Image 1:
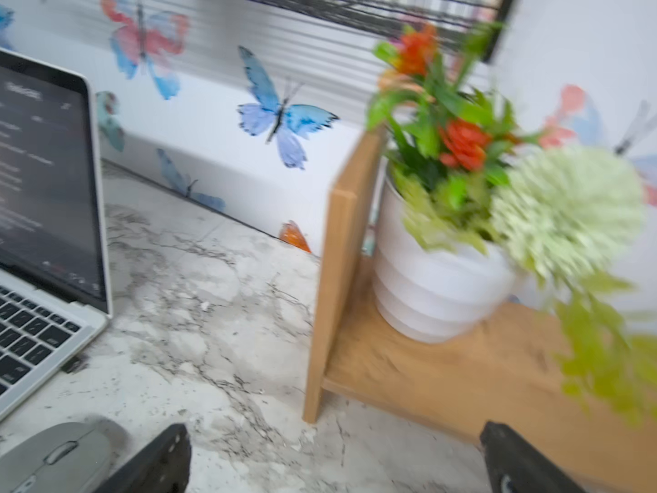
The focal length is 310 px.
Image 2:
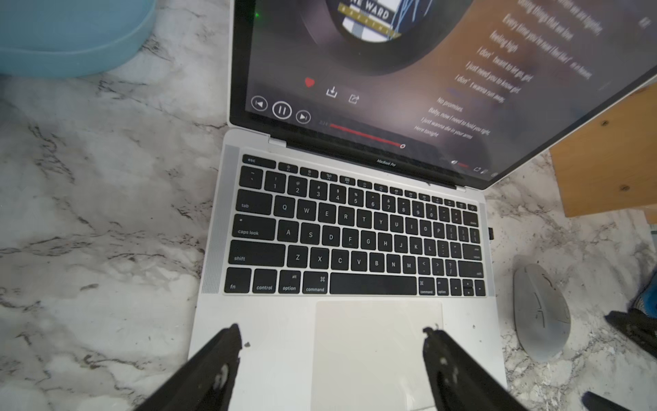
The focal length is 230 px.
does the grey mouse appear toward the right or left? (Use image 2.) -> right
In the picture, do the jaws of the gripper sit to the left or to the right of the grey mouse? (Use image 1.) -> right
